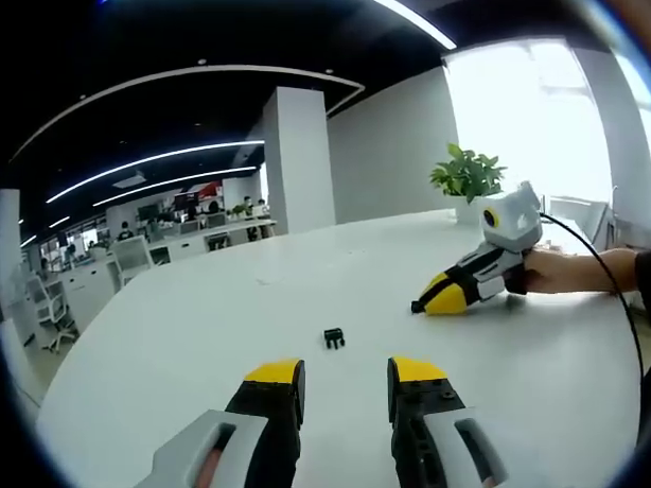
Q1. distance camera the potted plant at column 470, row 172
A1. 0.77 m

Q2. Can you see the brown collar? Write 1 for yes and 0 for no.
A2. 0

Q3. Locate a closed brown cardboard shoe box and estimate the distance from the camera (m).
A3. Not in view

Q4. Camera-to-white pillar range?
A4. 2.87 m

